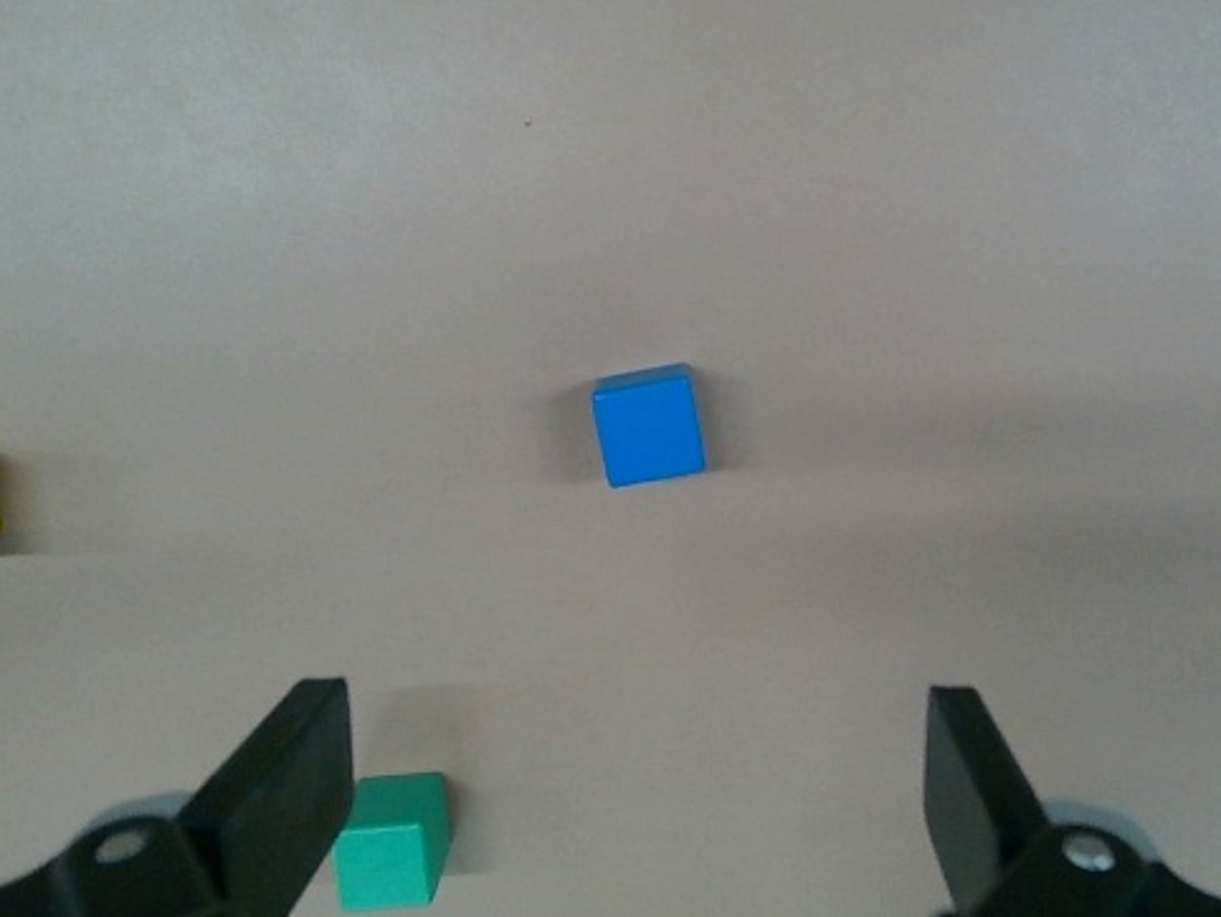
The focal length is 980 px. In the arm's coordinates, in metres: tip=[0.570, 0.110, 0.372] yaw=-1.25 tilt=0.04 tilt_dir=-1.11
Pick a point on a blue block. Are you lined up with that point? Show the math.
Blue block: pixel (647, 424)
Going straight down, the gripper lands at: (658, 401)
Error right in the image ≈ -0.006 m
Error up in the image ≈ -0.011 m
Image right, in the arm's axes = (cos(yaw), sin(yaw)) = (cos(-1.25), sin(-1.25)) = (0.315, -0.949)
Image up, in the arm's axes = (-sin(yaw), cos(yaw)) = (0.949, 0.315)
Move = error right × image right + error up × image up = -0.006 × (0.315, -0.949) + (-0.011) × (0.949, 0.315) = (-0.012, 0.002) m
Goal = tip + move = (0.570, 0.110) + (-0.012, 0.002) = (0.558, 0.112) m
Distance to move = √((-0.012)² + 0.002²) = 0.012 m
Lined up (within 0.02 m)? 0.012 < 0.02, so yes
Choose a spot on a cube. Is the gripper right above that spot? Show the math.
Cube: pixel (393, 842)
Going straight down, the gripper lands at: (658, 401)
Error right in the image ≈ -0.145 m
Error up in the image ≈ -0.236 m
Image right, in the arm's axes = (cos(yaw), sin(yaw)) = (cos(-1.25), sin(-1.25)) = (0.315, -0.949)
Image up, in the arm's axes = (-sin(yaw), cos(yaw)) = (0.949, 0.315)
Move = error right × image right + error up × image up = -0.145 × (0.315, -0.949) + (-0.236) × (0.949, 0.315) = (-0.270, 0.063) m
Goal = tip + move = (0.570, 0.110) + (-0.270, 0.063) = (0.300, 0.173) m
Distance to move = √((-0.270)² + 0.063²) = 0.277 m
Lined up (within 0.02 m)? 0.277 ≥ 0.02, so no
